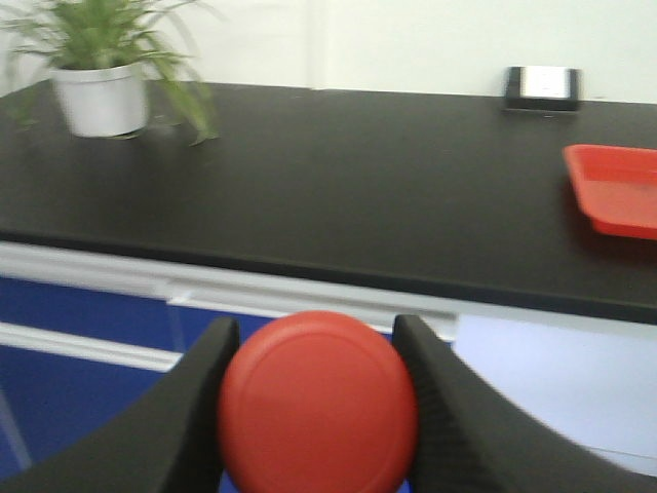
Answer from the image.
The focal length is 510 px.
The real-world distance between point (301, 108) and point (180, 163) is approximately 360 mm.
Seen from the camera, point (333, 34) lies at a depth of 1214 mm.
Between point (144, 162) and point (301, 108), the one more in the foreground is point (144, 162).
